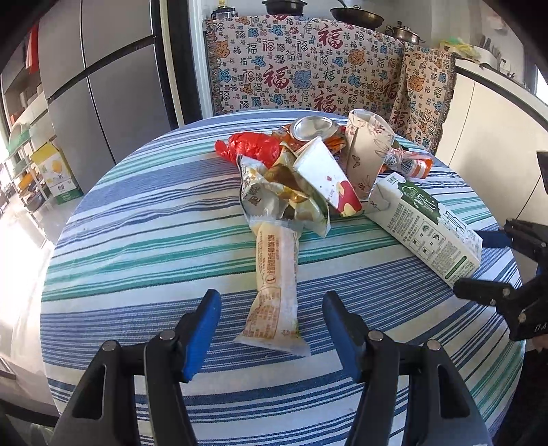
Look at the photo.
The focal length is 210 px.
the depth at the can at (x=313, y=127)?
Approximately 7.8 in.
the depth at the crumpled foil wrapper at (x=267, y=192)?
Approximately 6.0 in.
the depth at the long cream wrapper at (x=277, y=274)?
Approximately 5.0 in.
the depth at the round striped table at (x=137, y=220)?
Approximately 7.4 in.
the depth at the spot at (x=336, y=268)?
Approximately 5.9 in.
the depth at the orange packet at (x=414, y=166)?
Approximately 8.6 in.
